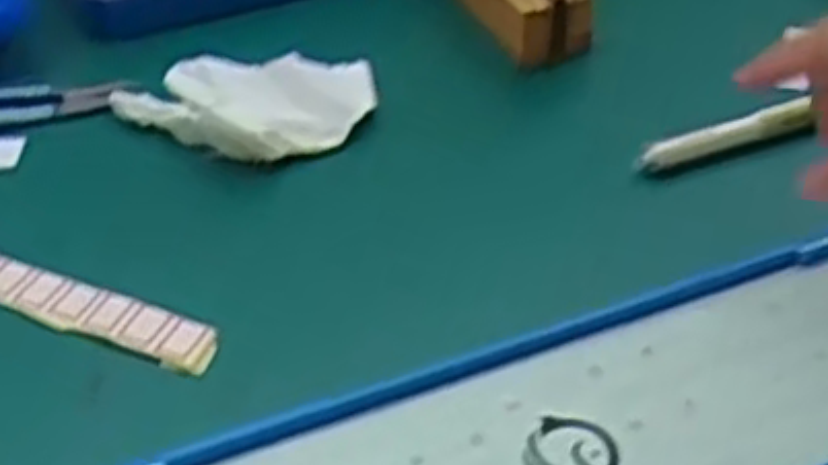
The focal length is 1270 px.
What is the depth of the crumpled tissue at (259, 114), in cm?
51.7
